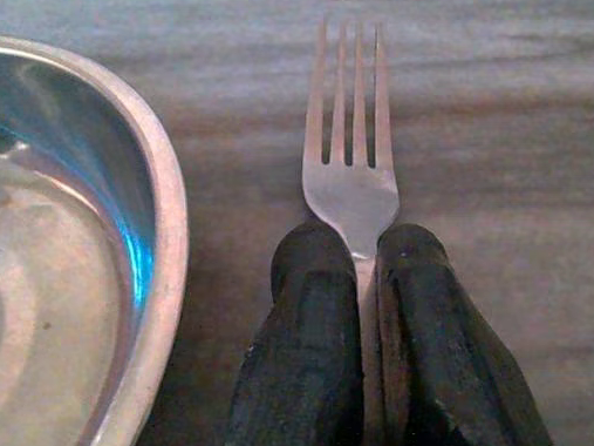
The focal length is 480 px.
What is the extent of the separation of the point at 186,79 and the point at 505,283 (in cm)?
11.0

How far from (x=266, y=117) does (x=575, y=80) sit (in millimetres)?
91

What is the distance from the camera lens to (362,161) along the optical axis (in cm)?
12.2

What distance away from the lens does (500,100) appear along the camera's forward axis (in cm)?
12.9

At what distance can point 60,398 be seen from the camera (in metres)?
0.092

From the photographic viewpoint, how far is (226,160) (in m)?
0.126

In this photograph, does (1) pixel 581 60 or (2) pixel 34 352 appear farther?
(1) pixel 581 60

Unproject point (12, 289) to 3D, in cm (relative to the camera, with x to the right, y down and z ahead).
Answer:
(-6.4, 1.5, 10.8)

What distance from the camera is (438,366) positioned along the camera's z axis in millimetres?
60

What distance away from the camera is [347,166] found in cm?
12.3

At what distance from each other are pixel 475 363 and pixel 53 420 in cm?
7.7

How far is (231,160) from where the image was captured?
0.126 metres

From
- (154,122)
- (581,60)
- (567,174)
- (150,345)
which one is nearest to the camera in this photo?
(150,345)

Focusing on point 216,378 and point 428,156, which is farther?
point 428,156

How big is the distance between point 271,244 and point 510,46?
10.0 centimetres

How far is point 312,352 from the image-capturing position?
6.2 cm

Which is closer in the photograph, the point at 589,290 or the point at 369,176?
the point at 589,290

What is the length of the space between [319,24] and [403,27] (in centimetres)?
2.8

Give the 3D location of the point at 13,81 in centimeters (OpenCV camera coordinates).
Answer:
(-6.8, -3.4, 11.6)

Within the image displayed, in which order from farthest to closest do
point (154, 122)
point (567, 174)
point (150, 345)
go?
point (567, 174)
point (154, 122)
point (150, 345)

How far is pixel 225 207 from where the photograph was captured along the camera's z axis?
0.384 ft

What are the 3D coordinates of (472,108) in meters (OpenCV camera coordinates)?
(0.049, -0.032, 0.128)

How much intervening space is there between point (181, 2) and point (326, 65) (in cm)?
6.7
